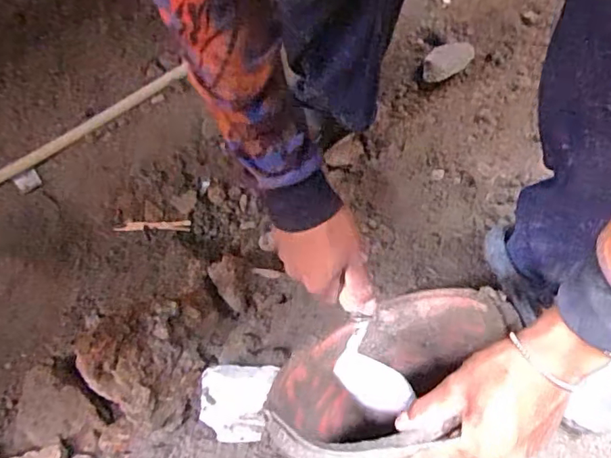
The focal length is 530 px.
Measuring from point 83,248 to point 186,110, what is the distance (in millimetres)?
340

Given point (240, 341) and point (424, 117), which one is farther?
point (424, 117)

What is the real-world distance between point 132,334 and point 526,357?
0.577m

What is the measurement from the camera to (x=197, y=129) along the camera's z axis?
42.67 inches

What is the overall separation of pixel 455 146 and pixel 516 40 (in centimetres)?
34.5

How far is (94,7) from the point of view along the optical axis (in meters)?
1.213

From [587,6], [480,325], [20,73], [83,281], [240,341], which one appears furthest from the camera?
[20,73]

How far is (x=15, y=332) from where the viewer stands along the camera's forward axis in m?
1.014

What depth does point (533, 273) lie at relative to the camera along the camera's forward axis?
58.7cm

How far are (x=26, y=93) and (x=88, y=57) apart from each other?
0.480ft

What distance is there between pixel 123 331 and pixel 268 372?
237 mm

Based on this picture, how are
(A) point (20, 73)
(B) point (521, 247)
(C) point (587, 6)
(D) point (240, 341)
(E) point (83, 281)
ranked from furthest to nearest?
(A) point (20, 73)
(E) point (83, 281)
(D) point (240, 341)
(B) point (521, 247)
(C) point (587, 6)

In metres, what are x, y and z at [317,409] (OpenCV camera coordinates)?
(0.013, 0.191, 0.542)

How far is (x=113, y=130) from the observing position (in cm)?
109.5

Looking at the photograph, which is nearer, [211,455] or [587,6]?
[587,6]

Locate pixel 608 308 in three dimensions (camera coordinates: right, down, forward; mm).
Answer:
(166, 44, 280)

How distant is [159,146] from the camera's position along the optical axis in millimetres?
1086

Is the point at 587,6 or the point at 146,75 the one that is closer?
the point at 587,6

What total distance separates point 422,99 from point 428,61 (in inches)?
3.22

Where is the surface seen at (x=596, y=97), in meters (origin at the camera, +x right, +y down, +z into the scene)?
(0.210, -0.094, 0.383)

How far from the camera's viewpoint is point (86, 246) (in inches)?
41.45

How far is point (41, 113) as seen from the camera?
3.712 ft

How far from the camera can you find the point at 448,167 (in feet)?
3.049
